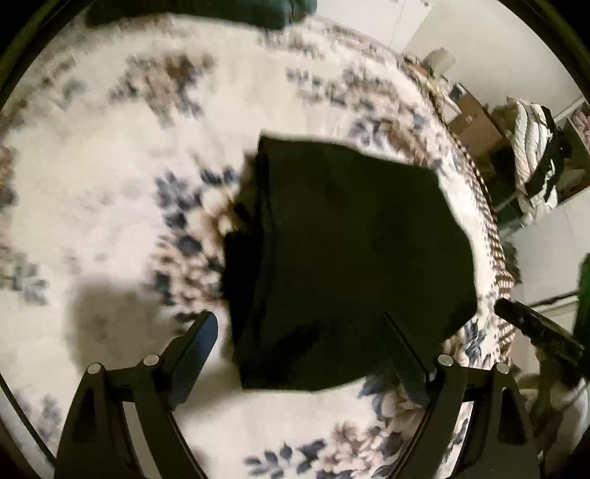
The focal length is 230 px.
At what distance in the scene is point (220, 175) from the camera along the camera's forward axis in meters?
0.224

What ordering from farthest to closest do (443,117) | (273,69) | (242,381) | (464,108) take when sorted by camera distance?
1. (464,108)
2. (443,117)
3. (273,69)
4. (242,381)

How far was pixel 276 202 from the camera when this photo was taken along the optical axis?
0.649ft

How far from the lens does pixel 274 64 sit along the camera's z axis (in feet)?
1.096

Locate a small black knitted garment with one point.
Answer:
[347,258]

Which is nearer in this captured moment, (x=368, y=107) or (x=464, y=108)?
(x=368, y=107)

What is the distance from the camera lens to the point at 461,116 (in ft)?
3.421

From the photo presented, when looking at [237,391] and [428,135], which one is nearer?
[237,391]

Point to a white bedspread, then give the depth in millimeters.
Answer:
[111, 184], 176 millimeters

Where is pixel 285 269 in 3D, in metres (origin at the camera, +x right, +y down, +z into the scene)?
(-0.008, 0.015, 0.180)

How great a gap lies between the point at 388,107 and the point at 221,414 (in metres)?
0.617

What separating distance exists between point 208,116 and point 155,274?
208 millimetres

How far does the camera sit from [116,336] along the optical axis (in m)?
0.143

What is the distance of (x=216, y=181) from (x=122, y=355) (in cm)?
19.8

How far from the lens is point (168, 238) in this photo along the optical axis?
18.7 cm

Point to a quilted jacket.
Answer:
(531, 155)

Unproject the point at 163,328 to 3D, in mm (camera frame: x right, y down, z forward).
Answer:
(-116, 68, 164)

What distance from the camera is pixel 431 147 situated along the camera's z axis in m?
0.418

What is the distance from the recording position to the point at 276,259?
7.13 inches

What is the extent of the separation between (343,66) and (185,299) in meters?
0.613
